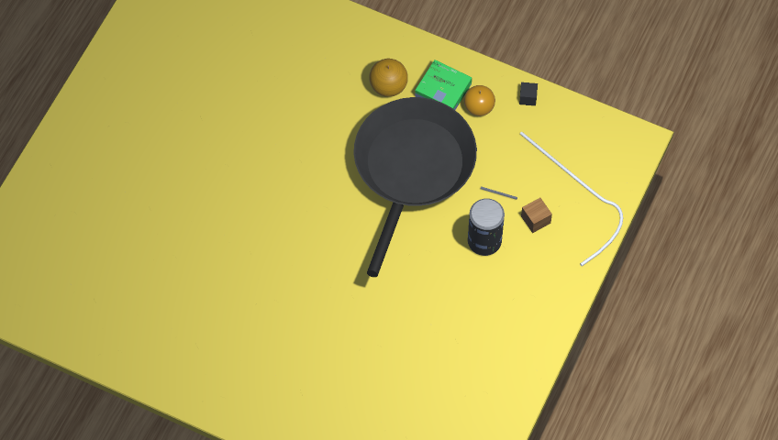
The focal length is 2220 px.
Checking: how far is the point at (361, 422) from my camera right now? (in feet) Answer: About 13.5 ft
Estimate the distance from the camera to the block near (536, 214). (in feet) Answer: About 14.0 ft
Find out if the box near (443, 84) is farther than 7 ft from the camera
Reply YES or NO. Answer: YES
Give the 3D distance separating the cube near (528, 93) and the block near (536, 214). (in feet) Answer: About 0.9 ft
camera to the point at (18, 402) distance pls
(in feet) Answer: About 15.8 ft
Can you tell how far the cube near (528, 93) is from the camera? (in feet) Answer: About 14.4 ft
Distance of the point at (133, 316) from camera < 20 ft? Reply YES or NO. Answer: YES
